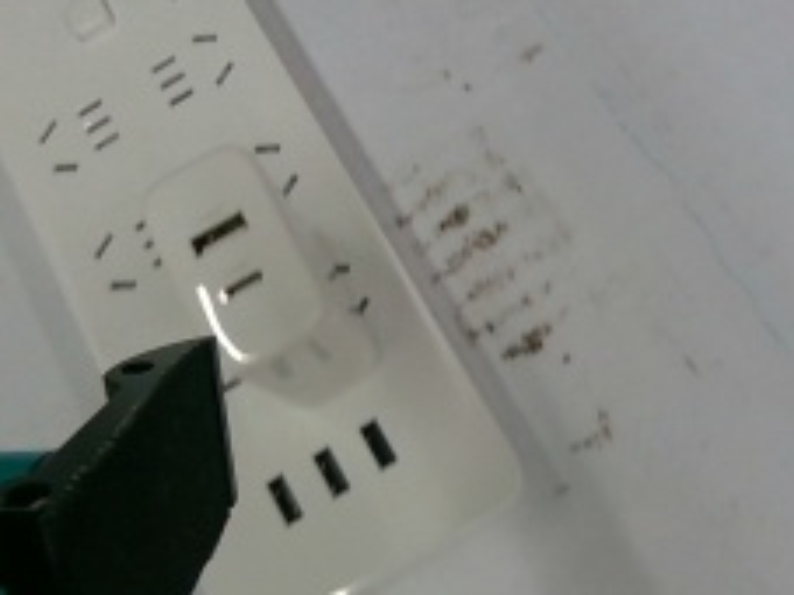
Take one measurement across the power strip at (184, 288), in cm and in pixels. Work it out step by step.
Physical size ≈ 8.4 cm
Edge pixels: (92, 343), (354, 188)
Size in the image = √((354 - 92)² + (343 - 188)²) = 304 px
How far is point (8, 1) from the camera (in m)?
0.232
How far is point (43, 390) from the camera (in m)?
0.237
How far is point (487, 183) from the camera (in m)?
0.236
